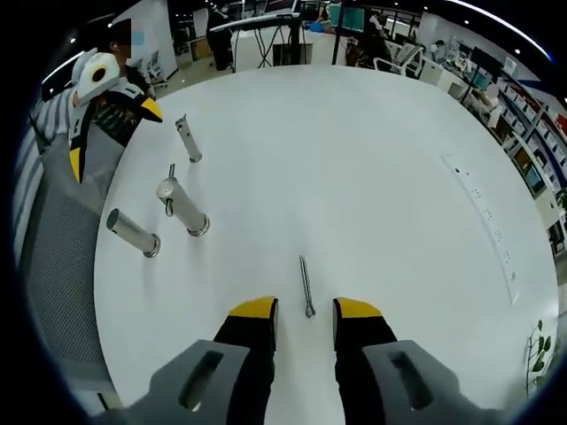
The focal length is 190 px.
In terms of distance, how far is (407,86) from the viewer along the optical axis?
41.9 centimetres

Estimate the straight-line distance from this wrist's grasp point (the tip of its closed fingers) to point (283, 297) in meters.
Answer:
0.02

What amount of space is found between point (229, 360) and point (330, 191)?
0.554 feet

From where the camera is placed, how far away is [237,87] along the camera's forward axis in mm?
325

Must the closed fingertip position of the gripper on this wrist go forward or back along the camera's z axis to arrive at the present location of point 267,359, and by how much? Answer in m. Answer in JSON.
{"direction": "back", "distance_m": 0.064}

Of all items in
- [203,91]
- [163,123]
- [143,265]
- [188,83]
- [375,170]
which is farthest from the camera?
[188,83]

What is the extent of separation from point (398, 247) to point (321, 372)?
0.13 metres

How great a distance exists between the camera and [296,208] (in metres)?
0.18

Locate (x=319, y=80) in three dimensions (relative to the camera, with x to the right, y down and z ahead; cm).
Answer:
(5.5, -31.7, 34.9)

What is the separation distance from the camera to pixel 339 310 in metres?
0.09

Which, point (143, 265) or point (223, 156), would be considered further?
point (223, 156)

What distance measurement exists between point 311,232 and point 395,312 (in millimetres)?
105

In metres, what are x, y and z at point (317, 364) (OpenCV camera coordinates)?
(0.017, 0.113, 0.110)

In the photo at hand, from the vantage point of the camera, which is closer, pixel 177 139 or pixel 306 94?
pixel 177 139

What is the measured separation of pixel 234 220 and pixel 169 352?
143mm

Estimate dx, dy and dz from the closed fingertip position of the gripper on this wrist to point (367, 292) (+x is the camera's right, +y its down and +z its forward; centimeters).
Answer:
(5.5, 0.1, 1.4)

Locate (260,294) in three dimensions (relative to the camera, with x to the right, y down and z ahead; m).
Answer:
(-0.028, 0.061, 0.138)

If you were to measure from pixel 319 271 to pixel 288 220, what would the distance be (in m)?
0.05

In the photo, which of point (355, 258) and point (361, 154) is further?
point (361, 154)

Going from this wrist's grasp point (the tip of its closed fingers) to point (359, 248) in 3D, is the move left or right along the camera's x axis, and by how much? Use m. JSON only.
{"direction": "right", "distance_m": 0.052}

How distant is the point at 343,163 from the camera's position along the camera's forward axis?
20.9 centimetres

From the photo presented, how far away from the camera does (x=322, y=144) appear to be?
22.4 centimetres

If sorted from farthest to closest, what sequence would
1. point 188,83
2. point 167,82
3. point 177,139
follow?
1. point 167,82
2. point 188,83
3. point 177,139

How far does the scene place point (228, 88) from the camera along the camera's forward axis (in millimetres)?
327

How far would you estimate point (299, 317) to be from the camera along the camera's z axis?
5.11 inches

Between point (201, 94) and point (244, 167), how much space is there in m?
0.30

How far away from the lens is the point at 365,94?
12.74 inches
